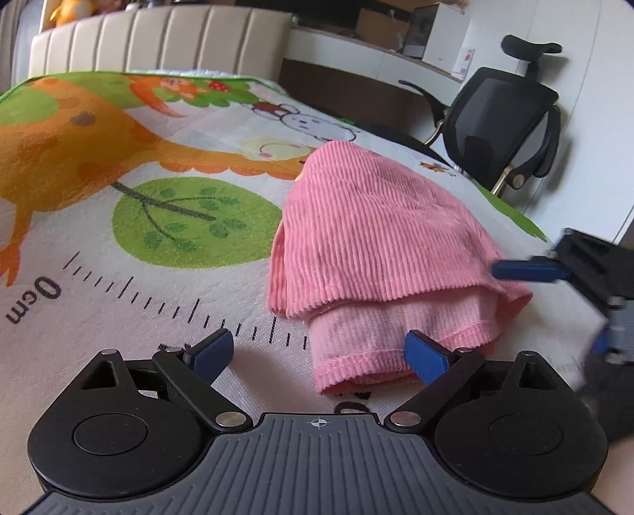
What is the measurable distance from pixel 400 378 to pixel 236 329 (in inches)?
3.75

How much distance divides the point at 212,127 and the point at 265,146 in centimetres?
9.7

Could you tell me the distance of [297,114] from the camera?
63.6 centimetres

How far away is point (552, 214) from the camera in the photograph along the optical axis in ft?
2.509

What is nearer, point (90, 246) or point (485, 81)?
point (90, 246)

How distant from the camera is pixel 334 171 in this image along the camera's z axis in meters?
0.199

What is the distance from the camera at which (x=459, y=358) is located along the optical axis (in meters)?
0.094

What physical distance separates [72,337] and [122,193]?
0.496 ft

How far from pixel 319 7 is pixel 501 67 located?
1.059m

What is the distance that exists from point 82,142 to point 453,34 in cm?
179.3

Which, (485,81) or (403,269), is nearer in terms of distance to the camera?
(403,269)

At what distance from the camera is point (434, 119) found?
115.0 cm

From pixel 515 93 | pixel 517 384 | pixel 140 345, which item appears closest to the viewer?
pixel 517 384

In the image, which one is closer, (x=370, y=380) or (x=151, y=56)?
(x=370, y=380)

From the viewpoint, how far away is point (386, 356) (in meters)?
0.135

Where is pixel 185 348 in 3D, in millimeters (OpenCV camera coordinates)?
(-70, 46, 142)

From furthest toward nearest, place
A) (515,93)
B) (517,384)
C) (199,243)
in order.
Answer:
(515,93) → (199,243) → (517,384)

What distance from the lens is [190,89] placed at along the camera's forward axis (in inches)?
19.31

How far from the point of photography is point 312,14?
4.178ft

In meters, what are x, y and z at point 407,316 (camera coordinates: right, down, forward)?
(0.046, 0.028, 0.148)

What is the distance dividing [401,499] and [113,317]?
0.164m

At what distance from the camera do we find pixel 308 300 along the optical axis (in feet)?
0.473

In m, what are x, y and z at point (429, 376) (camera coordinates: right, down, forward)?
(0.045, 0.046, 0.107)
